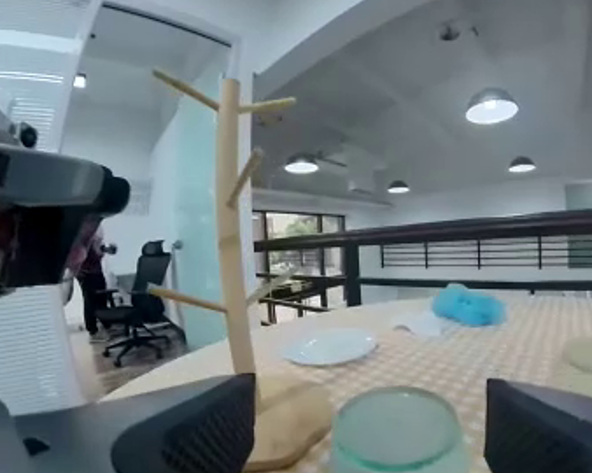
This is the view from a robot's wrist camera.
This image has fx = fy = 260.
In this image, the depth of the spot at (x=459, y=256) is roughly 5.97 m.
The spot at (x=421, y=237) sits 0.94 m from the camera.
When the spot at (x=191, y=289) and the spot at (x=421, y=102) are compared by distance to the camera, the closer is the spot at (x=191, y=289).
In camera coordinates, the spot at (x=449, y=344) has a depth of 0.34 m.
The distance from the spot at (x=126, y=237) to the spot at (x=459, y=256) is 7.08 m.
